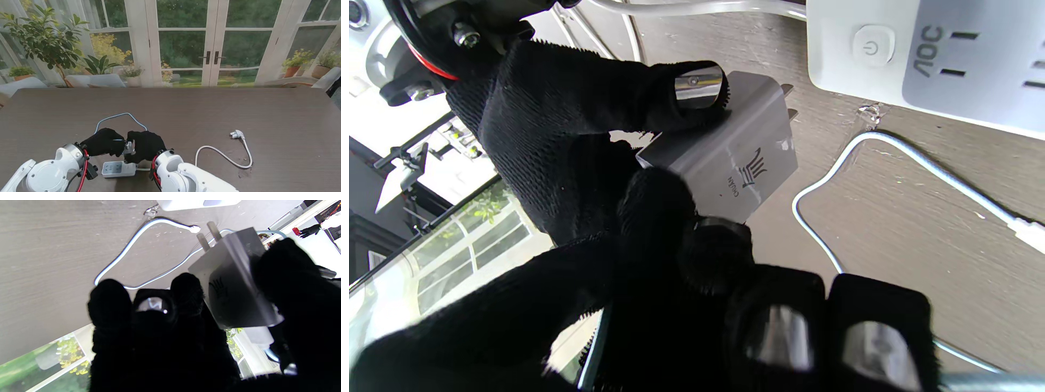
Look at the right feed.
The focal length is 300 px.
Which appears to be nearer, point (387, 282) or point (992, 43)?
point (992, 43)

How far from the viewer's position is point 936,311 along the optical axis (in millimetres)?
239

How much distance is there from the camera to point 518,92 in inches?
3.83

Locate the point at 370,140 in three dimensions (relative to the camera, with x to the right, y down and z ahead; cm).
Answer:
(-266.7, -57.1, 244.2)

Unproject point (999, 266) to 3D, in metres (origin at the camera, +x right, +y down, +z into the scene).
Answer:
(0.179, 0.034, 0.168)

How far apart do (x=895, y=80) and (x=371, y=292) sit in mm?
1130

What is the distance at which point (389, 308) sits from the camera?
2.334 feet

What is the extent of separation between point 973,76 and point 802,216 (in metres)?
0.21

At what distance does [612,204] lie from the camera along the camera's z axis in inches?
5.30

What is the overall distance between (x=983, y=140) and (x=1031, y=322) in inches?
5.20

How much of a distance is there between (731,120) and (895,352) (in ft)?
0.26

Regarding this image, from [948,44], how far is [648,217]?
0.378 ft

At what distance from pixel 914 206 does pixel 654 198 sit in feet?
0.60

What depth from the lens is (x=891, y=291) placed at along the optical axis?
6.3 centimetres

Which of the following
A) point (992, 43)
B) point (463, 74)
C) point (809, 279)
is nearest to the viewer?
point (809, 279)

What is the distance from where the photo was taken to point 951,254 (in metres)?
0.19

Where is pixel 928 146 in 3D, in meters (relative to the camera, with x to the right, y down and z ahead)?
(0.127, -0.032, 0.157)

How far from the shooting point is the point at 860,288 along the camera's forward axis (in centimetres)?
6.5

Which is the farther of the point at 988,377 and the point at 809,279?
the point at 988,377

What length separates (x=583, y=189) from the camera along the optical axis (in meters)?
0.13

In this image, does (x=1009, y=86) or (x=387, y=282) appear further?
(x=387, y=282)

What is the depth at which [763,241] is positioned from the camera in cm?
43.1

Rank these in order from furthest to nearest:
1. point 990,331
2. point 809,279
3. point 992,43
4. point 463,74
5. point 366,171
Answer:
point 366,171 > point 990,331 > point 463,74 > point 992,43 > point 809,279
